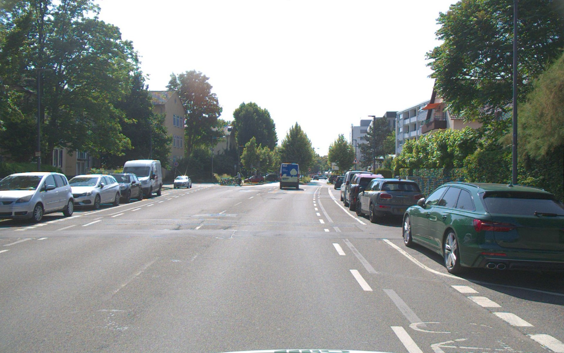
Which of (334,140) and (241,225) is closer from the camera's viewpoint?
(241,225)

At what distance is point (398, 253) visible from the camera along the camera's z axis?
924 cm

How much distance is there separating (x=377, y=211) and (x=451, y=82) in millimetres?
7640

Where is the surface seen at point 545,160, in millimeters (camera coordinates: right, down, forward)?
(7610, -367, 13912)

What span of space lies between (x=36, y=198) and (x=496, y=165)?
15.7m

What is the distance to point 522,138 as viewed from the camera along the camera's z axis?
14192mm

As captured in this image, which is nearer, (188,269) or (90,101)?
(188,269)

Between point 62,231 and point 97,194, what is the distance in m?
8.68

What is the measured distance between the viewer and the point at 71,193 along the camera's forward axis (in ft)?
57.7

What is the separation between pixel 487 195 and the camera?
7.28 meters

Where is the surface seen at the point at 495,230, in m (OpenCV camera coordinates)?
(3.02, 0.78, 6.86)

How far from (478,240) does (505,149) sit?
428 inches

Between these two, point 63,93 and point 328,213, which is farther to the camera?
point 63,93

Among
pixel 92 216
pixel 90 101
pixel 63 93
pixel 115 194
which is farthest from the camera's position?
pixel 63 93

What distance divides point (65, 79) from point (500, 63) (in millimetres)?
30369

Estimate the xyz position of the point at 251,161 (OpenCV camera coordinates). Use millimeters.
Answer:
(-6010, -1997, 79962)

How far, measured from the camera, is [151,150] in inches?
1796

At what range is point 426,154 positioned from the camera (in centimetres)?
2848

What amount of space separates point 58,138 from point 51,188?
18.7 m

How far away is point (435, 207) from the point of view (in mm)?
8969

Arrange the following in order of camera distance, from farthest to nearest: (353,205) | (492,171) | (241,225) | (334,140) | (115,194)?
(334,140) > (115,194) > (353,205) > (492,171) > (241,225)

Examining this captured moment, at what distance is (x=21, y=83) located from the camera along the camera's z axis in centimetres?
3301

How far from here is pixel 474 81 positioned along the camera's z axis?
20.3 metres
